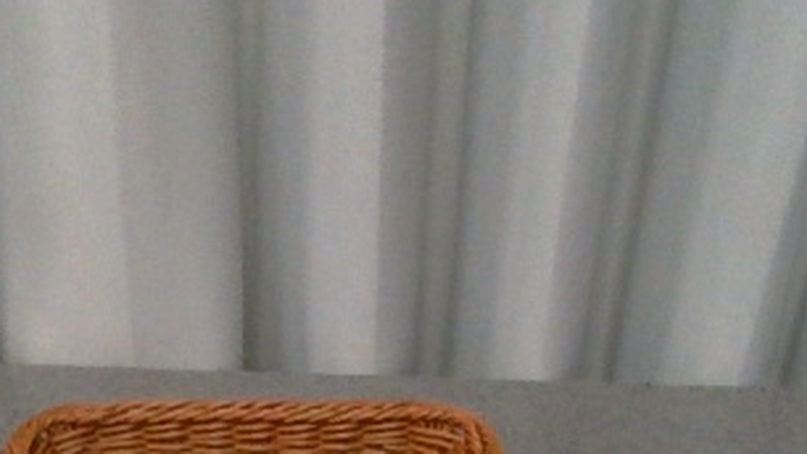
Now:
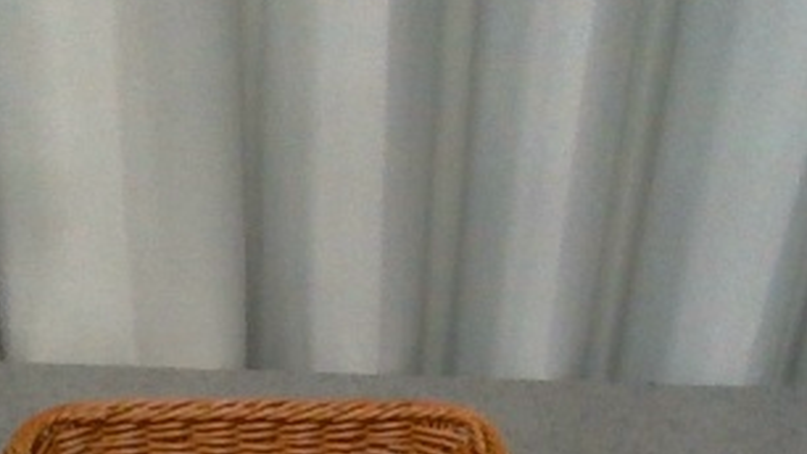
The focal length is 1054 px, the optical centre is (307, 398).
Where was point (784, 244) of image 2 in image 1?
[779, 244]
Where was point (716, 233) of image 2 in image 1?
[711, 234]
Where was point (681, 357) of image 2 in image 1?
[677, 358]
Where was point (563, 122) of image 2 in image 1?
[558, 123]
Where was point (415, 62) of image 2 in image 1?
[411, 63]
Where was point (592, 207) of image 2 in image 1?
[587, 208]
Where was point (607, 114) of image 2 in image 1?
[603, 116]
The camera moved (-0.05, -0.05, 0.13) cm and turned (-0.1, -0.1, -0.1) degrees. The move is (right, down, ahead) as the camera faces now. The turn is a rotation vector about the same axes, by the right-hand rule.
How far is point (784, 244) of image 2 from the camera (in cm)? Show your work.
Same point in image 1: (779, 244)
Lens distortion: small
With the camera's turn undone = (779, 244) rotated by (0.1, 0.1, 0.1) degrees = (782, 243)
Parallax in x = 782 - 784 = -2 px, too small to triangulate
Depth by eye ≈ 65.1 cm
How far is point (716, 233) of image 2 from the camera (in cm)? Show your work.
Same point in image 1: (711, 234)
Lens distortion: small
With the camera's turn undone = (711, 234) rotated by (0.1, 0.1, 0.1) degrees = (714, 233)
Parallax in x = 714 - 716 = -2 px, too small to triangulate
Depth by eye ≈ 66.2 cm
